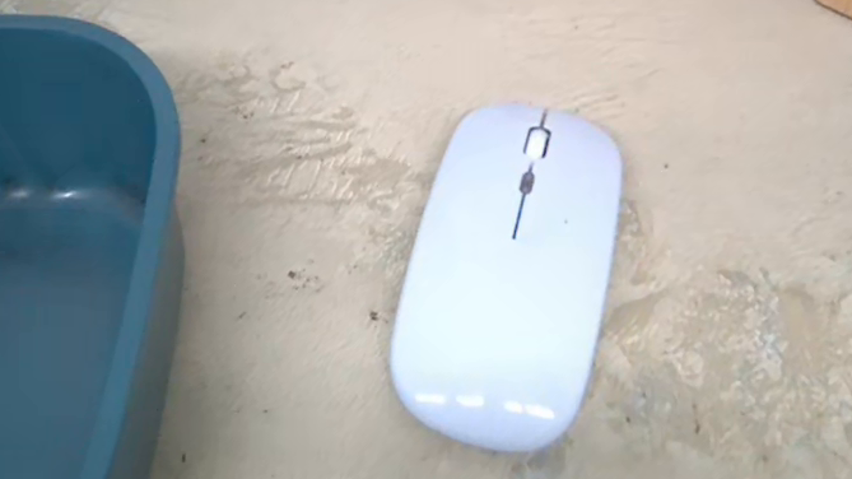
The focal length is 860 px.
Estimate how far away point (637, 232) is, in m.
0.283
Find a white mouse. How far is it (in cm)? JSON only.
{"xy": [497, 326], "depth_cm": 23.9}
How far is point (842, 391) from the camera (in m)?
0.249
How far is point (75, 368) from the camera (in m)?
0.257
